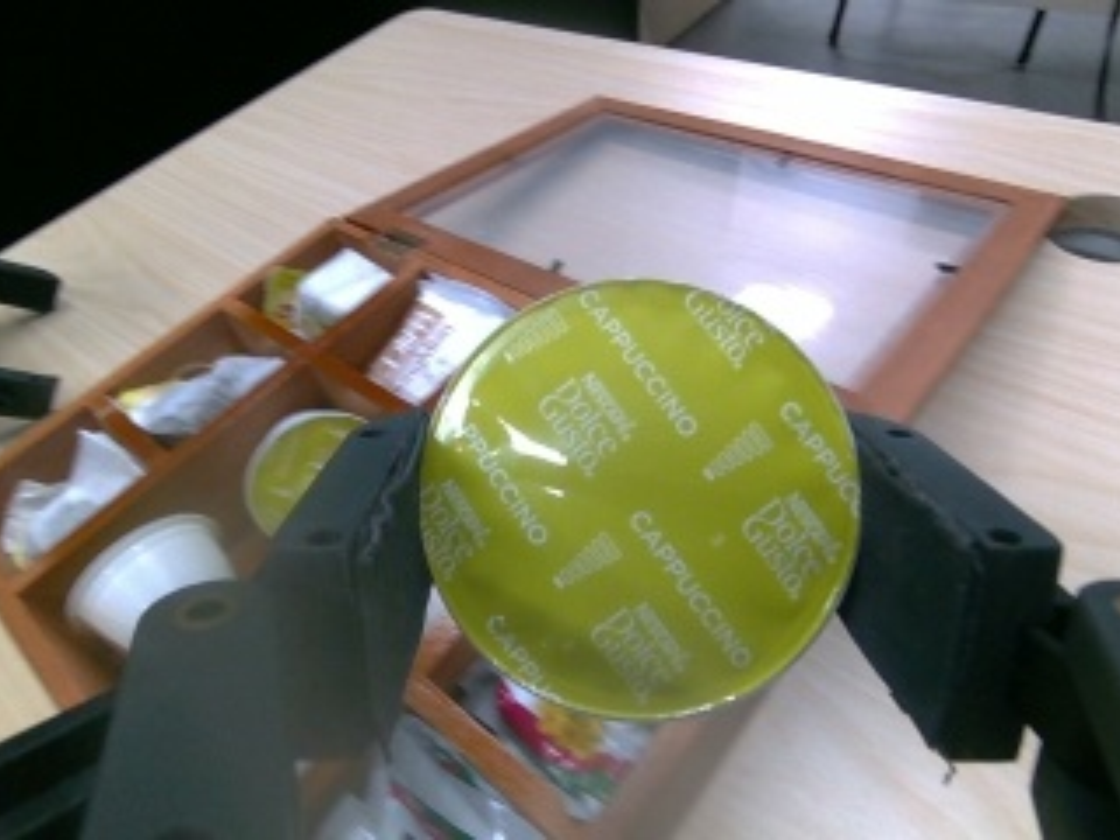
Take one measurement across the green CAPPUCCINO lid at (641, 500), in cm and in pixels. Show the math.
Actual size ≈ 4.9 cm
Edges: (421, 500), (855, 500)
Size in the image = 855 − 421 = 434 px
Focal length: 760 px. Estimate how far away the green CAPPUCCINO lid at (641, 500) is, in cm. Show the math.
Depth = focal length × actual size ÷ size in the image = 760 × 4.9 ÷ 434 = 8.6 cm
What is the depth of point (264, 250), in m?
0.446
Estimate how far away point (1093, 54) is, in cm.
158.0
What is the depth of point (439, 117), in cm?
51.2
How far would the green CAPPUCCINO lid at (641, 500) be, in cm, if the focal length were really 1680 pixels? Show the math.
Depth = focal length × actual size ÷ size in the image = 1680 × 4.9 ÷ 434 = 19.0 cm
